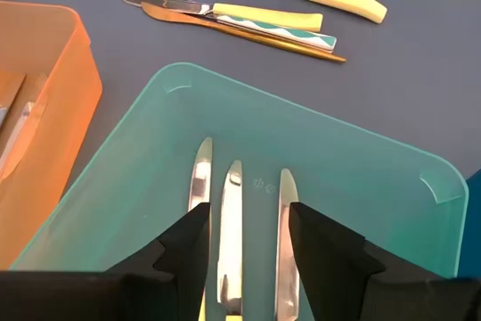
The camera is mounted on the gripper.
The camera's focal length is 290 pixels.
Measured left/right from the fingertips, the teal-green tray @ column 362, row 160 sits 77 mm to the right.
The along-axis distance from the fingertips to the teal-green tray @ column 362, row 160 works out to 73 mm.
